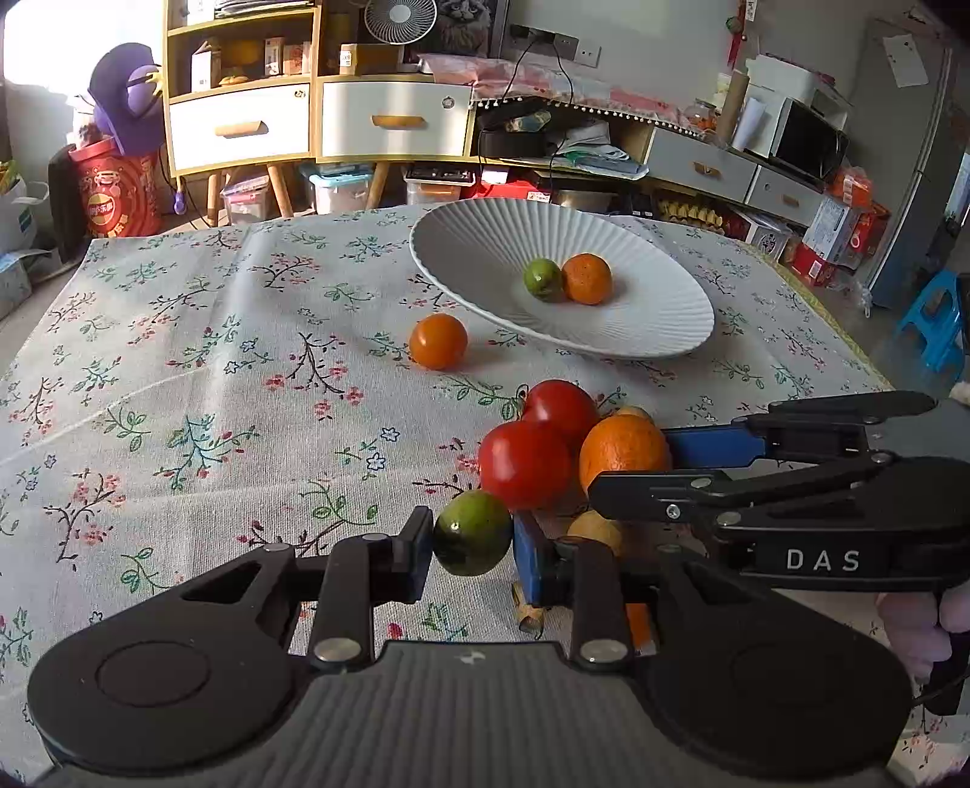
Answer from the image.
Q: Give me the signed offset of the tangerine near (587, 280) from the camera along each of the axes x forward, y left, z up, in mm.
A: 289, -79, 91
